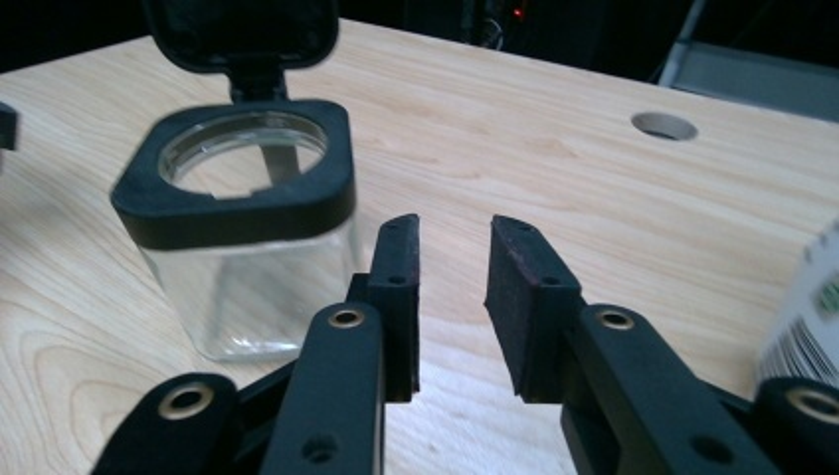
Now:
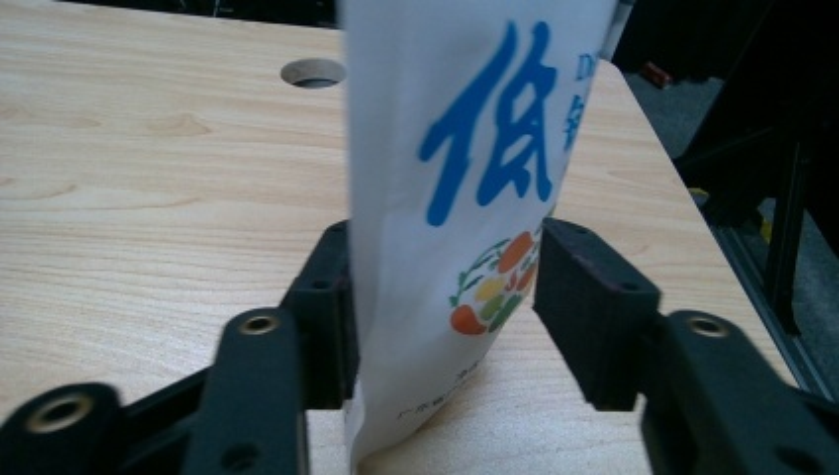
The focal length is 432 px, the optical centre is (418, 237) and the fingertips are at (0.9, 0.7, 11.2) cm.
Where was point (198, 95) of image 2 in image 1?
[562, 126]
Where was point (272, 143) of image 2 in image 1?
[633, 178]
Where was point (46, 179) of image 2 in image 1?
[458, 165]
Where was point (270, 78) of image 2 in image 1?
[622, 123]
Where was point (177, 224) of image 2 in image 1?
[561, 224]
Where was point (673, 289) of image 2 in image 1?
out of view
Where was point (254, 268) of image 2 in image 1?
[634, 279]
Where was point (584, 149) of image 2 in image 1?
out of view
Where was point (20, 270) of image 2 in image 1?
[451, 225]
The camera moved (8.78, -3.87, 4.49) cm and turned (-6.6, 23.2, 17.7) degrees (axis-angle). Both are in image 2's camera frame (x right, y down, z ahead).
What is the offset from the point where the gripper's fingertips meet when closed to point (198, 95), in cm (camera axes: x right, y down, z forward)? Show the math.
Same point in image 1: (562, 126)
Lens distortion: small
Corrected for the turn = (562, 126) rotated by (6.6, -23.2, -17.7) degrees = (338, 64)
Parallax in x = 338 - 198 = 140 px
Pixels from centre = 338 - 418 = -80 px
Depth = (focal length × move right - pixels from centre × move ahead) / parallax = (432 × 8.78 - (-80) × 4.49) / 140 = (3792.96 - (-359.2)) / 140 = 4152.16 / 140 = 29.7 cm
Right of the camera = (x - centre x) × depth / focal length = (198 - 418) × 29.7 / 432 = -15.1 cm
Down from the camera = (y - centre y) × depth / focal length = (95 - 237) × 29.7 / 432 = -9.8 cm
Offset = (right, down, depth) - fingertips = (-15.1, -9.8, 29.7) - (0.9, 0.7, 11.2) = (-16.0, -10.5, 18.5) cm
Would the fingertips close on that exact spot? no
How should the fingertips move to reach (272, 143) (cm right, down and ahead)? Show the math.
Same point in image 1: (633, 178)
Lens distortion: small
Corrected for the turn = (633, 178) rotated by (6.6, -23.2, -17.7) degrees = (415, 102)
Parallax in x = 415 - 272 = 143 px
Pixels from centre = 415 - 418 = -3 px
Depth = (focal length × move right - pixels from centre × move ahead) / parallax = (432 × 8.78 - (-3) × 4.49) / 143 = (3792.96 - (-13.47)) / 143 = 3806.43 / 143 = 26.6 cm
Right of the camera = (x - centre x) × depth / focal length = (272 - 418) × 26.6 / 432 = -9.0 cm
Down from the camera = (y - centre y) × depth / focal length = (143 - 237) × 26.6 / 432 = -5.8 cm
Offset = (right, down, depth) - fingertips = (-9.0, -5.8, 26.6) - (0.9, 0.7, 11.2) = (-9.9, -6.5, 15.4) cm
Would the fingertips close on that exact spot? no
